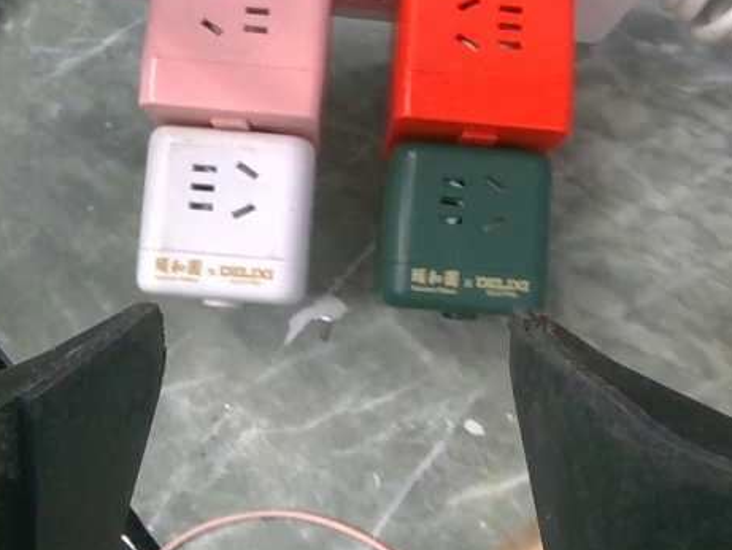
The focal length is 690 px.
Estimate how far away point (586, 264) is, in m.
0.288
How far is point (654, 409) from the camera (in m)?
0.088
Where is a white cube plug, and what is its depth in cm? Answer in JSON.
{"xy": [224, 236], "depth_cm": 22.6}
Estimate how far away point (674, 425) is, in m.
0.083
